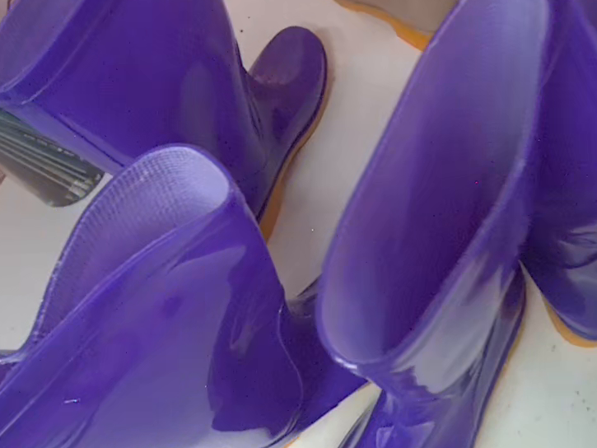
Which one is deeper in the image, point x=400, y=147 or point x=65, y=217? point x=65, y=217
From where this photo was taken, how far away is point x=58, y=343? approximately 22.3 centimetres
Guess how far point x=135, y=315 is from the lens. approximately 23.7 centimetres
Depth check: which is nearer the camera, point x=324, y=87 or point x=44, y=35? point x=44, y=35
So how far away from us is point x=165, y=68 in this picture? approximately 36.4 centimetres
